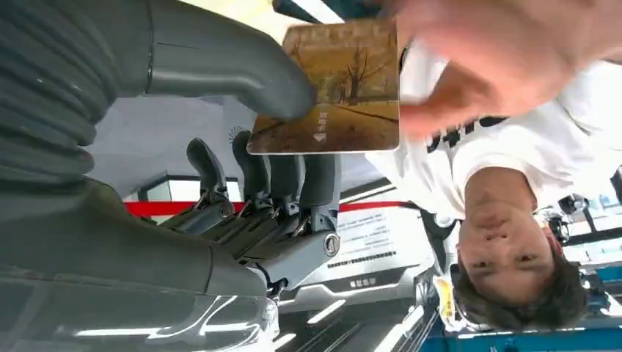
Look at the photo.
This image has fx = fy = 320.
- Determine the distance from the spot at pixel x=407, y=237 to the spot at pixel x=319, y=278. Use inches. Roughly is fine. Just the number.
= 89
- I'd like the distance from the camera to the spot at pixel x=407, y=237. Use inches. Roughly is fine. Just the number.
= 251
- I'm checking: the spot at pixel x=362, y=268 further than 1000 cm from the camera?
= no
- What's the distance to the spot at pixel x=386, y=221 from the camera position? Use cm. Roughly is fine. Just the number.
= 657
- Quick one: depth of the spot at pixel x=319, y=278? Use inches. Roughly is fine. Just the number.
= 286
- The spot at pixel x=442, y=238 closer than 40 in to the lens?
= no
